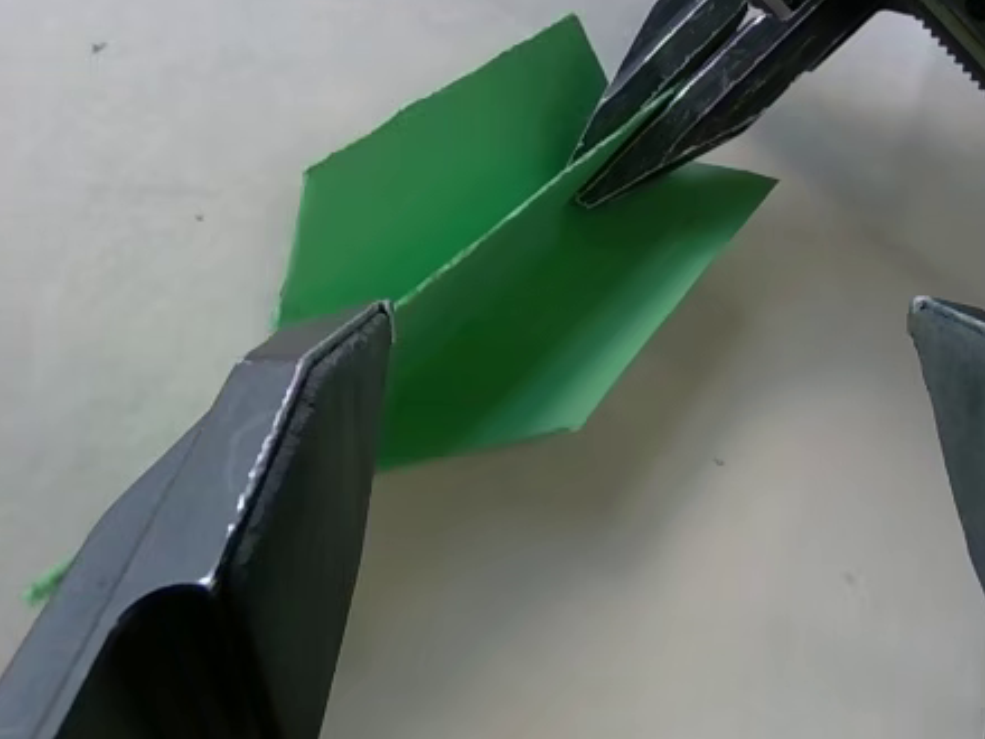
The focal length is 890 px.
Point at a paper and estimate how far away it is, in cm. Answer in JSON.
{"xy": [529, 298], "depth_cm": 17.4}
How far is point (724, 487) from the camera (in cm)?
17.9
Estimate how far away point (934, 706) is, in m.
0.170
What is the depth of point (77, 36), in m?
0.186
